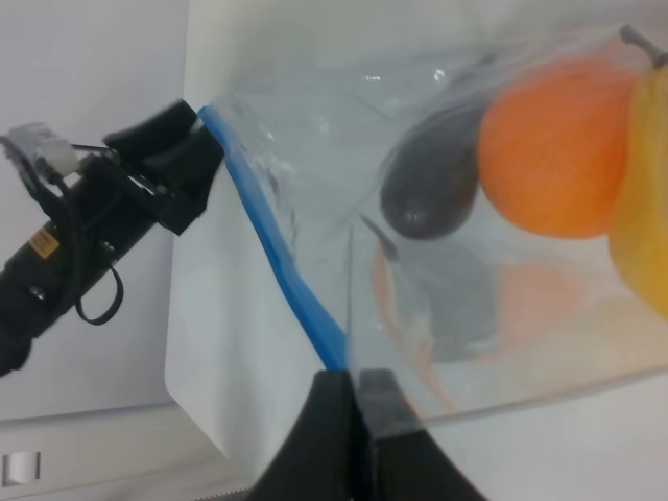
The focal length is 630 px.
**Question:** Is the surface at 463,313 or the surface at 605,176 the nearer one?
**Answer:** surface at 605,176

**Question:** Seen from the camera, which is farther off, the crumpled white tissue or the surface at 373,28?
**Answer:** no crumpled white tissue in view

